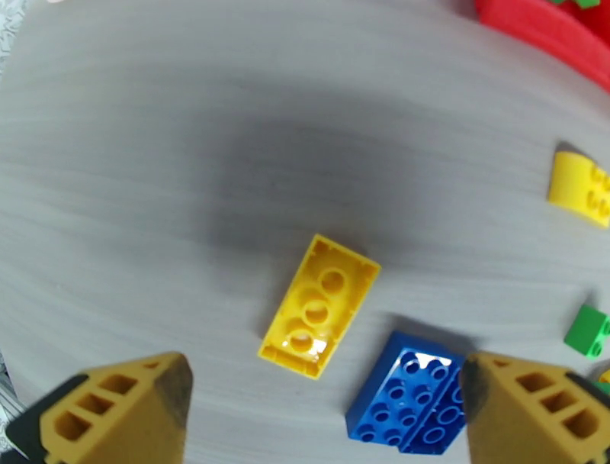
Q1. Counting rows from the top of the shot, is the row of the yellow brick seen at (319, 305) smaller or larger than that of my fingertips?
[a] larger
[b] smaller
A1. b

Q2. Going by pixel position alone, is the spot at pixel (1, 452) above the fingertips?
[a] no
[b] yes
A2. a

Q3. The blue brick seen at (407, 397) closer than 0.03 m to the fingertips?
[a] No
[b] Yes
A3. a

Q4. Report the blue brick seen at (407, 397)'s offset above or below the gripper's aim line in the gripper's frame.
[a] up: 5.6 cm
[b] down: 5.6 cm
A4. b

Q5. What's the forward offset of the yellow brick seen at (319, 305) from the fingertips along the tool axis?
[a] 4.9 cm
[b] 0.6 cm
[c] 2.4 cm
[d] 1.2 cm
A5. a

